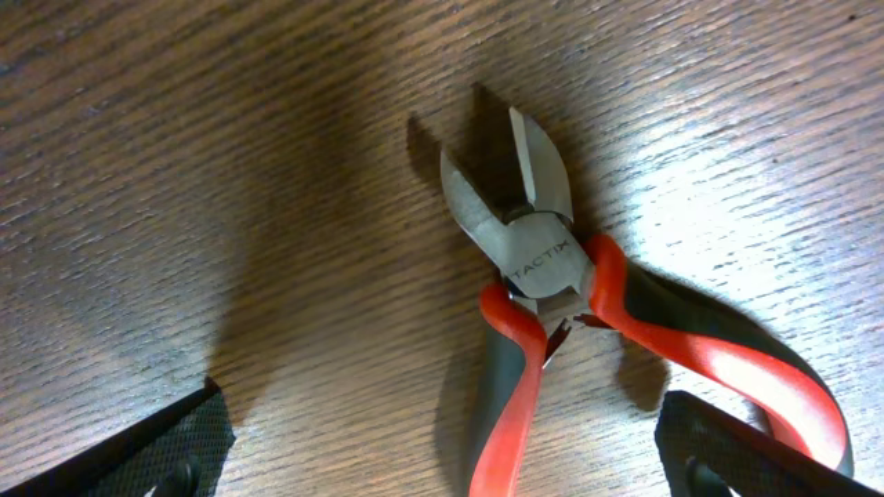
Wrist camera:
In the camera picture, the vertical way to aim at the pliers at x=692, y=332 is up.
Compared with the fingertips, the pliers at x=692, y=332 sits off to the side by 44 mm to the right.
